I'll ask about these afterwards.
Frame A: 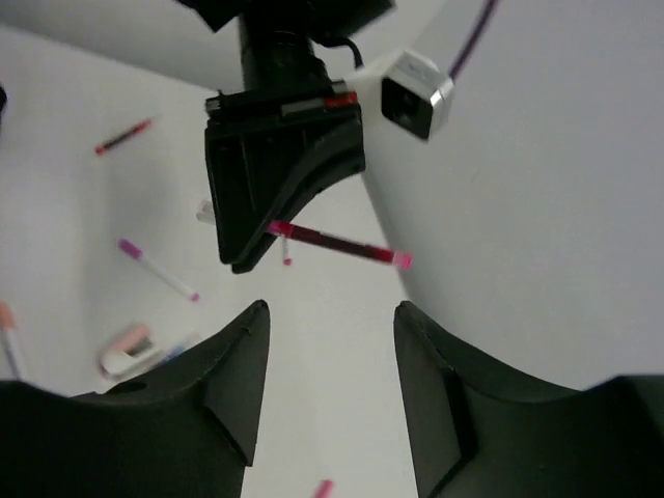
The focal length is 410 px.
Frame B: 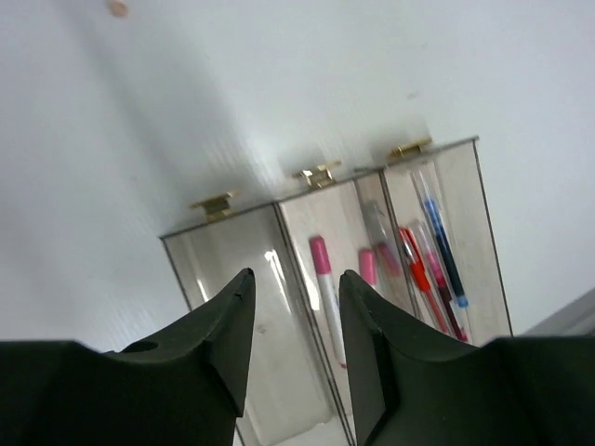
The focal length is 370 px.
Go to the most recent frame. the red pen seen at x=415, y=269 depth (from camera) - 13.4 inches
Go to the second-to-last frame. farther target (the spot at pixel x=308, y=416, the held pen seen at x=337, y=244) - the spot at pixel x=308, y=416
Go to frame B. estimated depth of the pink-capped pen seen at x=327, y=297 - 13.0 inches
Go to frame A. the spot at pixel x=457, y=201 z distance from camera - 32.0 inches
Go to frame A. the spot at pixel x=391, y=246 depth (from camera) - 34.0 inches
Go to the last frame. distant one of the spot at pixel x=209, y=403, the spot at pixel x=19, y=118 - the spot at pixel x=19, y=118
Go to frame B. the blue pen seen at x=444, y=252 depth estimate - 13.6 inches
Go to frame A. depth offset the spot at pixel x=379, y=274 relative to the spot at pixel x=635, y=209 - 8.0 inches
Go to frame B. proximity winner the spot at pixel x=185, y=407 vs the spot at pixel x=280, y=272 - the spot at pixel x=185, y=407
